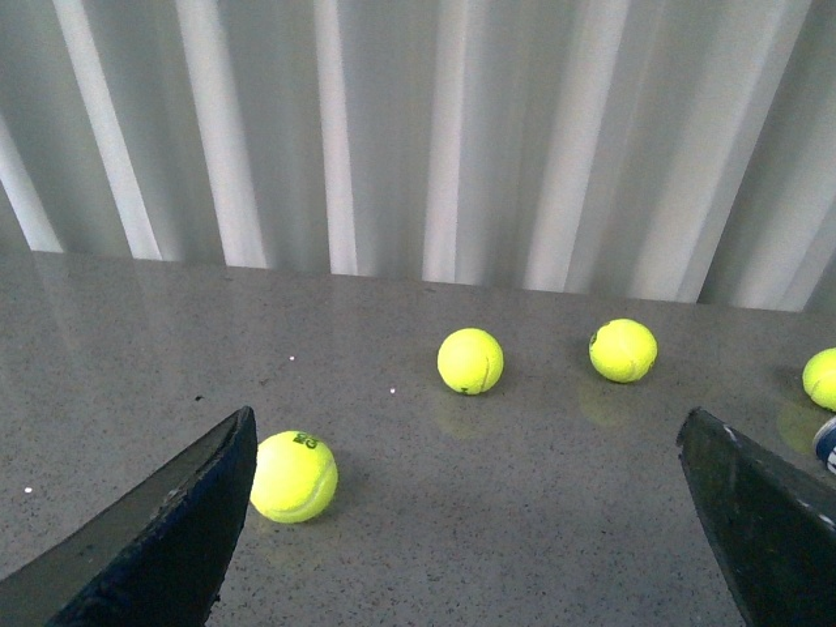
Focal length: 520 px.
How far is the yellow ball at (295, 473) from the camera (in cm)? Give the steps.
True span ≈ 6.4 cm
Edge pixels: (288, 523), (302, 433)
Span in the image = √((302 − 288)² + (523 − 433)²) = 91 px
Depth = focal length × true span / span in the image = 520 × 6.4 / 91 = 36.6 cm
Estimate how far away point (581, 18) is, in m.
0.57
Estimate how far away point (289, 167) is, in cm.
69.8
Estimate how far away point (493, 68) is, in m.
0.60
